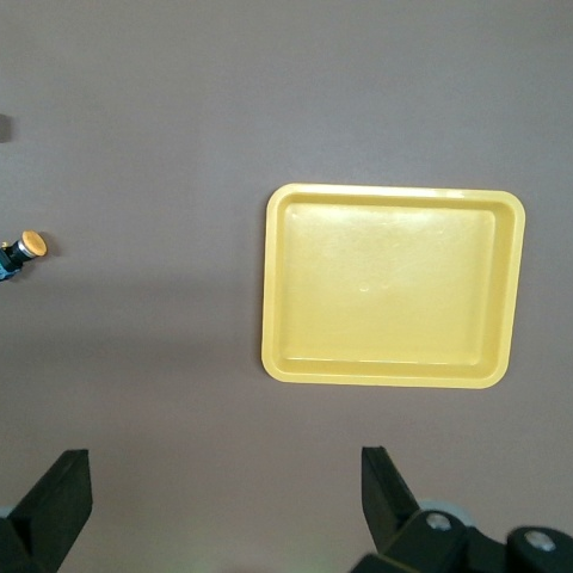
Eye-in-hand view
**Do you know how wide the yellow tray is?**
It's about 330 mm across.

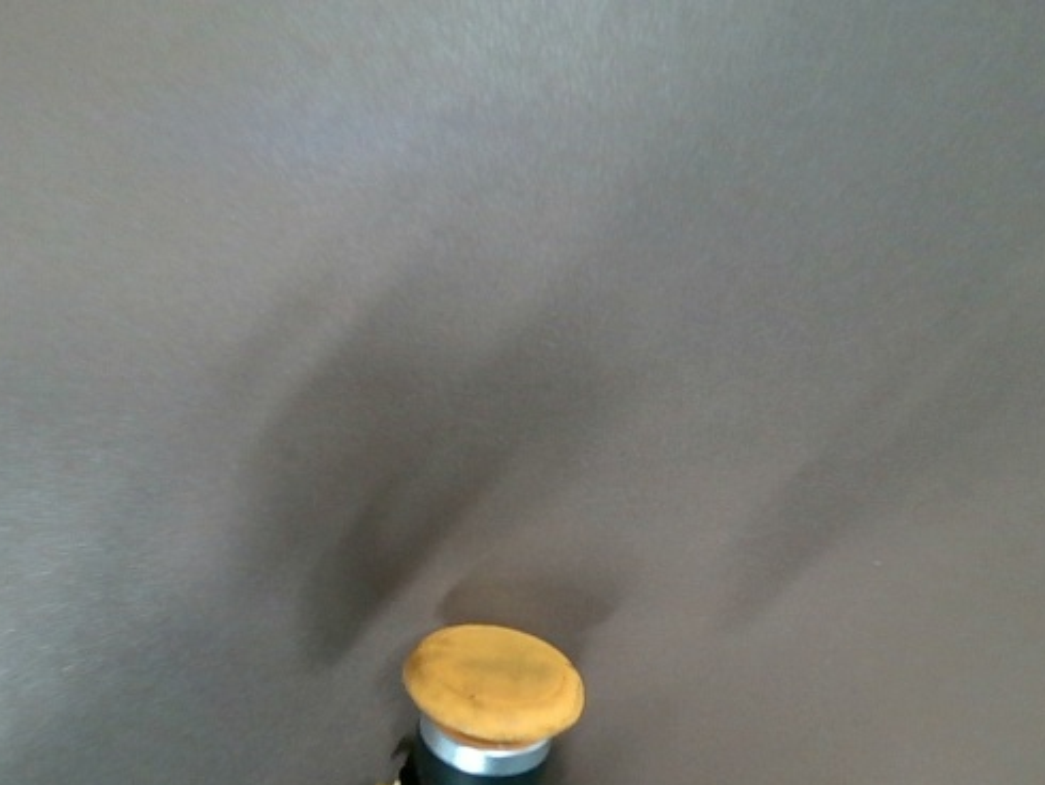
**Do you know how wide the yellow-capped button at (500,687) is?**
It's about 37 mm across.

